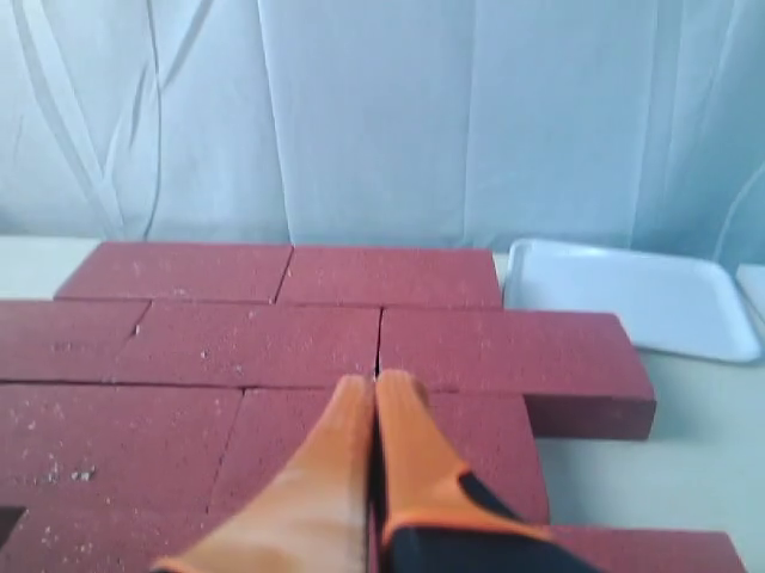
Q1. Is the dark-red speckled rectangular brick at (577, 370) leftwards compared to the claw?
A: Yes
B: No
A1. B

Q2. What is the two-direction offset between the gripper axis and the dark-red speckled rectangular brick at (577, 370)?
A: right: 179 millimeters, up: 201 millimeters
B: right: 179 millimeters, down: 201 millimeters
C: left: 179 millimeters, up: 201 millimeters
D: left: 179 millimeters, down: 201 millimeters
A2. B

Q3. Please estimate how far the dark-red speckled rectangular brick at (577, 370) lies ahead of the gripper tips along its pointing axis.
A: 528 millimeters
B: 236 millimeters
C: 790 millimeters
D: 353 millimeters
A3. D

